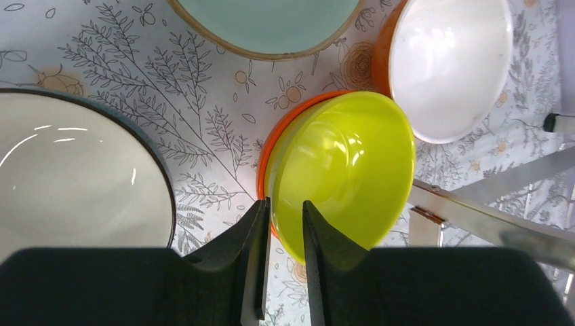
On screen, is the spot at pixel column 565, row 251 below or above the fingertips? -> below
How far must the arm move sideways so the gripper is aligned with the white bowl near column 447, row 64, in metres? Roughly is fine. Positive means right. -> 0.13
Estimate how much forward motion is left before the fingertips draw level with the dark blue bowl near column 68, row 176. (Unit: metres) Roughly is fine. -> 0.03
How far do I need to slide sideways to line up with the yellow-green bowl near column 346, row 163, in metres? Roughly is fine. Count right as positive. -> 0.05
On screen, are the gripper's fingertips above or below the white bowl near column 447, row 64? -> below
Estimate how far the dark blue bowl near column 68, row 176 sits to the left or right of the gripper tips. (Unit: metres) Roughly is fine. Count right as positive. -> -0.14
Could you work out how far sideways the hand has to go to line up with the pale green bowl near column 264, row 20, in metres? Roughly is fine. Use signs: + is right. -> -0.01
